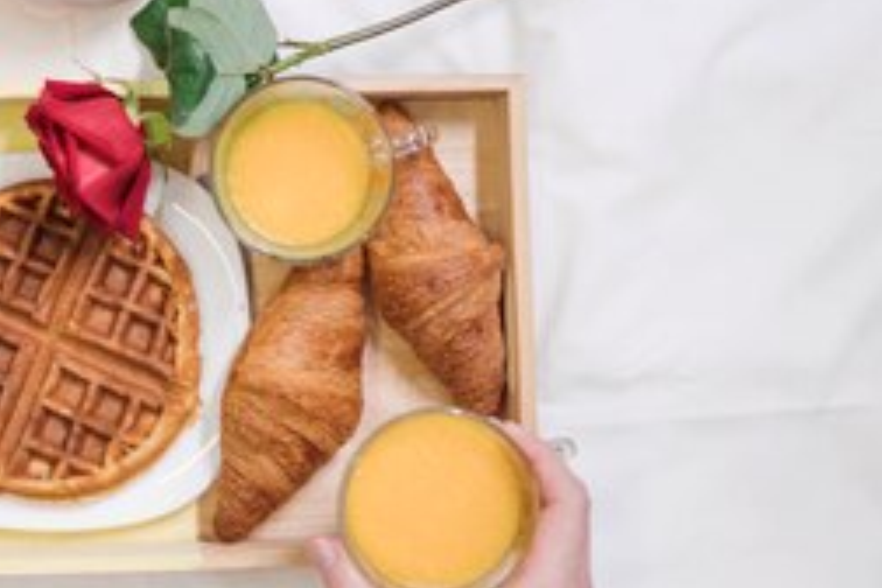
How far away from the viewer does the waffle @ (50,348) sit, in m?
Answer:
The camera is 1.740 metres from the waffle @ (50,348).
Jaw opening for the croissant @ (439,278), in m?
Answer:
Looks like 0.076 metres.
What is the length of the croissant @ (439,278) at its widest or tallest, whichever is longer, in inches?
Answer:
Around 7.1 inches long.
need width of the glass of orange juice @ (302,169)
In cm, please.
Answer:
roughly 10.2 centimetres
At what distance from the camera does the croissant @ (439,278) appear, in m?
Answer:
1.709 metres, roughly.
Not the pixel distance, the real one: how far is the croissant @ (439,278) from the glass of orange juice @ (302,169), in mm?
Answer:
~99 millimetres
